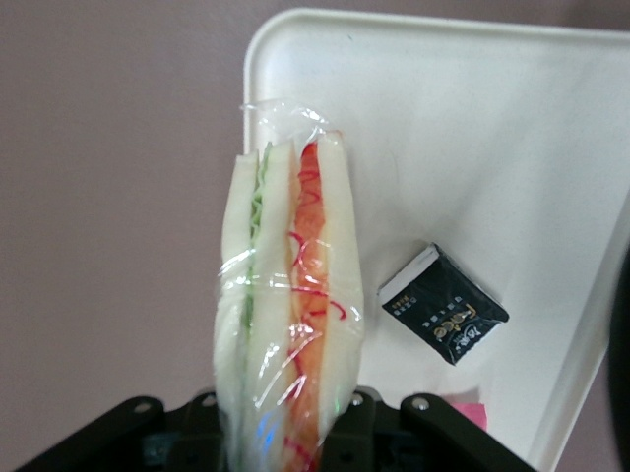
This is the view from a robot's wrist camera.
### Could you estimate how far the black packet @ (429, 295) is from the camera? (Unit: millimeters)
242 millimeters

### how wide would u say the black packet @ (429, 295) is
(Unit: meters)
0.069 meters

